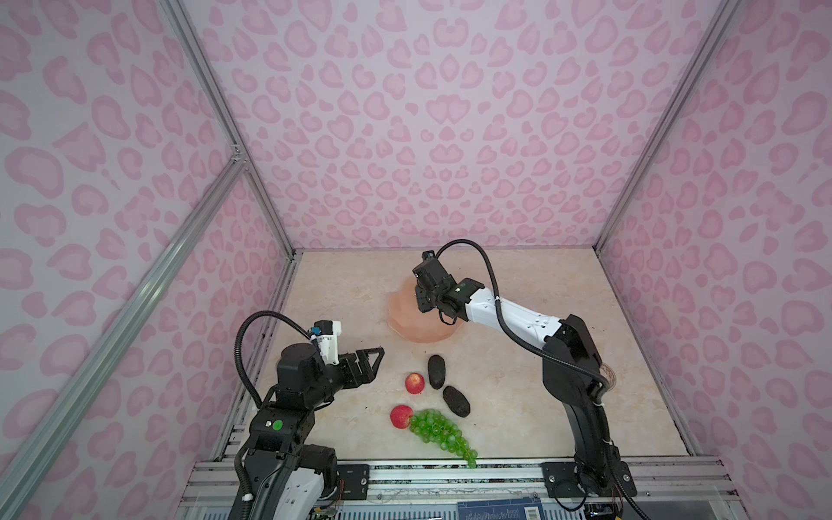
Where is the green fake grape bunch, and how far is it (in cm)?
(428, 424), 79.4 cm
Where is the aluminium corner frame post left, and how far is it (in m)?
(276, 215), 1.132 m
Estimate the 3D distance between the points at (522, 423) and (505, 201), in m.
0.698
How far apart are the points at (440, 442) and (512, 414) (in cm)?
21.3
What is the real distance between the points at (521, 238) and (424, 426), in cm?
77.7
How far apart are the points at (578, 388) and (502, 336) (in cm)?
46.4
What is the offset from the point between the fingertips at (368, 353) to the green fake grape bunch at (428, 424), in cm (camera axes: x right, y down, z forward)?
13.8, 18.7, 5.2
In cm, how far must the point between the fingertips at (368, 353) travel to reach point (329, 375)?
13.0
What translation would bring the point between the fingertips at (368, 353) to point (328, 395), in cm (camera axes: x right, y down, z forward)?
-5.1, 4.8, -13.1
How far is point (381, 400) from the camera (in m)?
0.877
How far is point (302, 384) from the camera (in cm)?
53.3
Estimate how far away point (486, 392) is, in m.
0.890
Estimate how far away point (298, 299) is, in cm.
110.0
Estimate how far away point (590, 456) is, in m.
0.631
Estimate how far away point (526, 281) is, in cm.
113.8
